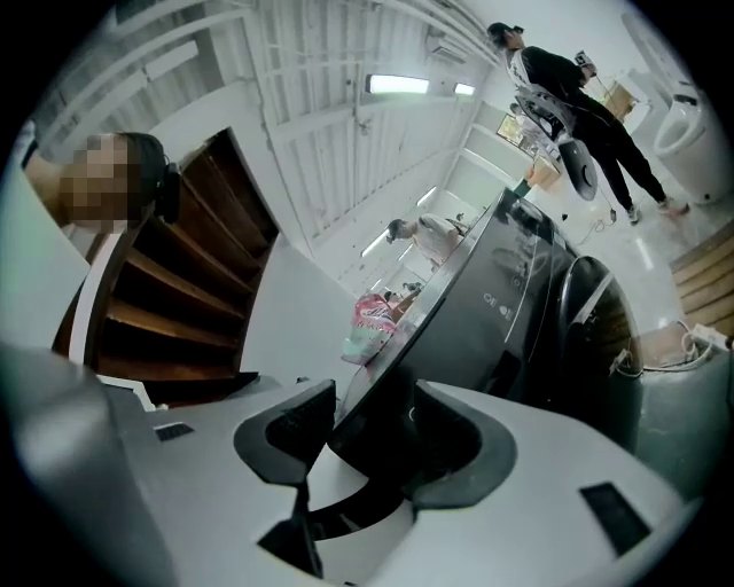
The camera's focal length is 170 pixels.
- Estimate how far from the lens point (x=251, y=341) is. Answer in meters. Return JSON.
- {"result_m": 1.51}
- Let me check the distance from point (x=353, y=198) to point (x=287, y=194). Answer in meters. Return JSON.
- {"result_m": 1.59}
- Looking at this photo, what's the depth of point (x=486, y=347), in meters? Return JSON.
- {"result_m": 0.17}
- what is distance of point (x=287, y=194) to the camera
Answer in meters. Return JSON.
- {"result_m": 1.52}
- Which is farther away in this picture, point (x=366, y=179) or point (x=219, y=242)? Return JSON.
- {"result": "point (x=366, y=179)"}
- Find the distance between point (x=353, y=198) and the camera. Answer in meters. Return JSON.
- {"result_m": 2.84}
